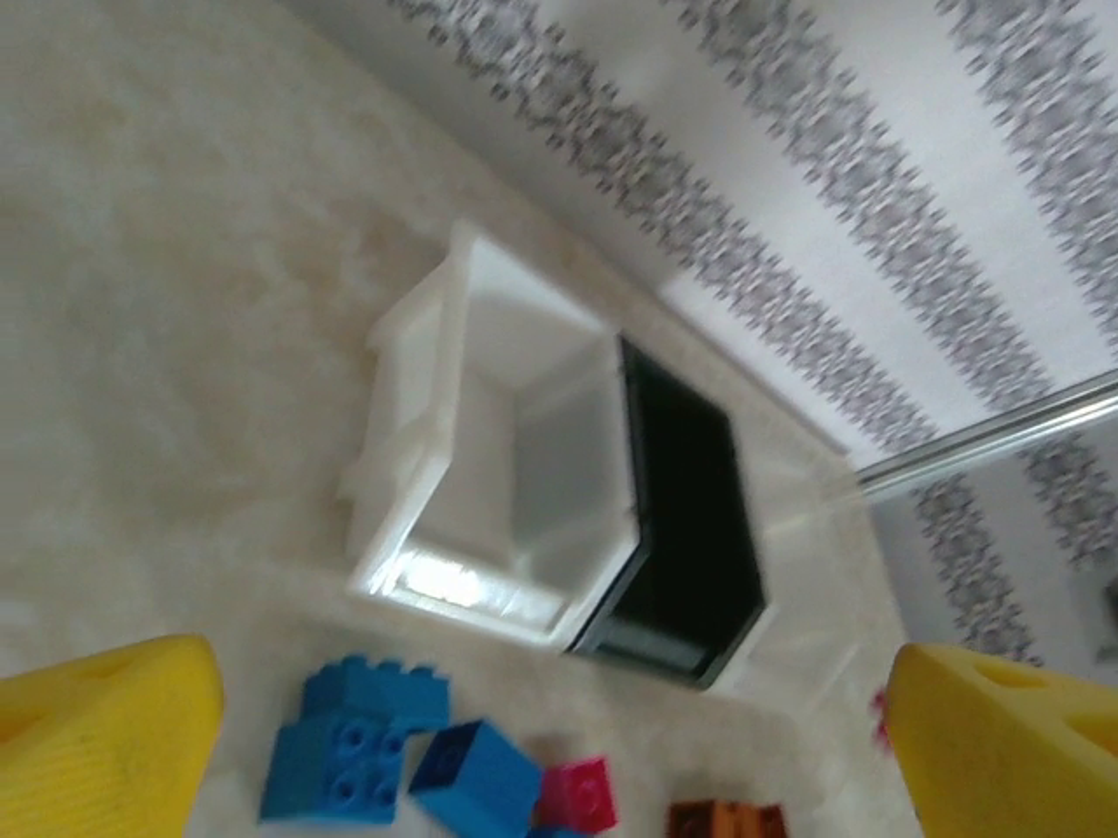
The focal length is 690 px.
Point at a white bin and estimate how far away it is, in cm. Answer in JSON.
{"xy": [486, 484], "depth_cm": 38.8}
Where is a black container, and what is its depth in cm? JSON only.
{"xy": [682, 606], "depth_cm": 37.4}
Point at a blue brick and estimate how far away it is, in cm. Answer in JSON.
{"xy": [336, 769], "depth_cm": 22.9}
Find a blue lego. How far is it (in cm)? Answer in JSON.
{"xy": [476, 784], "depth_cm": 26.8}
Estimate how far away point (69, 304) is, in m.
0.265
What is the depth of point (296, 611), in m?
0.279
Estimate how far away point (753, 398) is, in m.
0.752
